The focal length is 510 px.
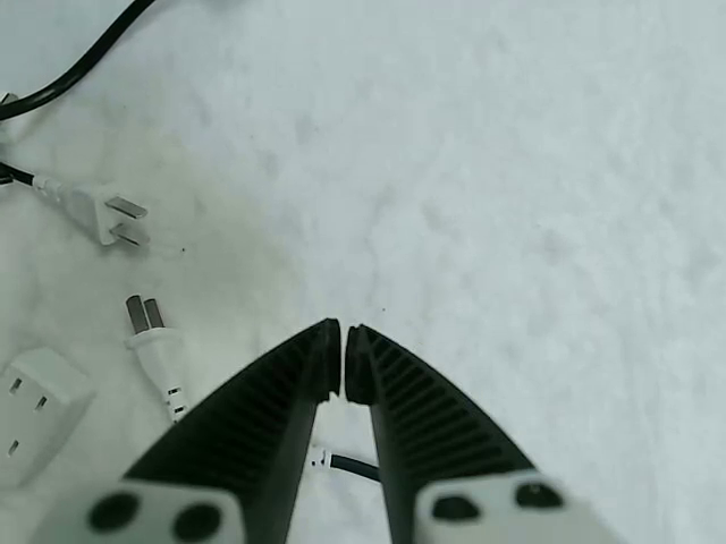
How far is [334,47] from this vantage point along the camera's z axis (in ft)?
0.668

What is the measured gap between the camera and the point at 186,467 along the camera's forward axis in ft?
0.274

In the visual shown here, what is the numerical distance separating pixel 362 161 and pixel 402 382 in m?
0.115

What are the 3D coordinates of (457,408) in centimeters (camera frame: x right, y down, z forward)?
(2.0, 2.8, 10.0)

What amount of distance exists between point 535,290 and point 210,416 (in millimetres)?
140

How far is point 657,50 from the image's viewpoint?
0.619 feet

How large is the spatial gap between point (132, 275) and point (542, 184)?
169mm

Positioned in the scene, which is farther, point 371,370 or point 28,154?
point 28,154

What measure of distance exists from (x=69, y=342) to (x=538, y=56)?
0.225 m

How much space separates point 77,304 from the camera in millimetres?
222

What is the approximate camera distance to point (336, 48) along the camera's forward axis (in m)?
0.203

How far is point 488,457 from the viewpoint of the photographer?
0.285 feet

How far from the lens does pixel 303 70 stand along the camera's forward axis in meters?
0.205

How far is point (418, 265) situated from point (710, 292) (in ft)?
0.349

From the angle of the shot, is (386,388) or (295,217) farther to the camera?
(295,217)

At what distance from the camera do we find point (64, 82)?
0.213 meters

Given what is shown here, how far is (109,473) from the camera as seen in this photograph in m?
0.223

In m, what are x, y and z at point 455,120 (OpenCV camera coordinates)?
(0.038, -0.055, 0.199)

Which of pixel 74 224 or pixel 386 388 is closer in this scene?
pixel 386 388

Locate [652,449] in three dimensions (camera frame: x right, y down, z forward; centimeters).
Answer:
(11.1, 6.9, 19.3)

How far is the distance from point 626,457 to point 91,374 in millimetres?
218
